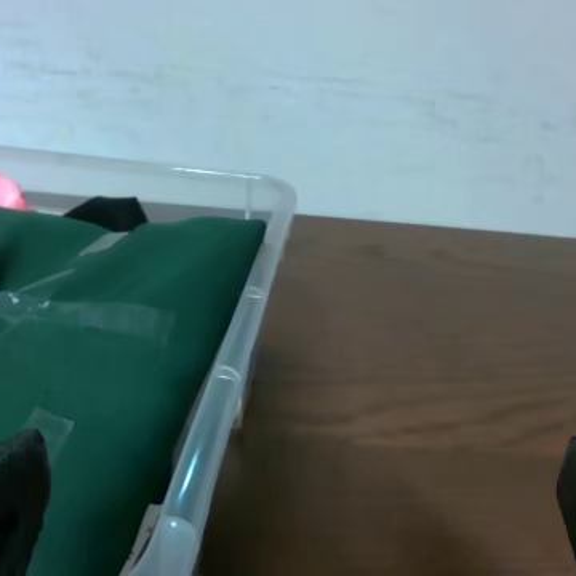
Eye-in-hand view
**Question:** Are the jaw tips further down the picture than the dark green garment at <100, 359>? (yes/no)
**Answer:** Yes.

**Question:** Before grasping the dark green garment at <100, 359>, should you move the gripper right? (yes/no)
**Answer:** No.

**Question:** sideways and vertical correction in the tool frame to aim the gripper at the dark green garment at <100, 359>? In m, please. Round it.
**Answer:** Left: 0.07m, down: 0.02m.

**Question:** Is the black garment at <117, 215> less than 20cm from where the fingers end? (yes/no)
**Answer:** No.

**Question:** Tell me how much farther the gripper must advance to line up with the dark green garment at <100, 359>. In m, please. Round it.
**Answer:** 0.07m.

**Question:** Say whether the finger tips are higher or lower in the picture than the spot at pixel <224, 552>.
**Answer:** Higher.

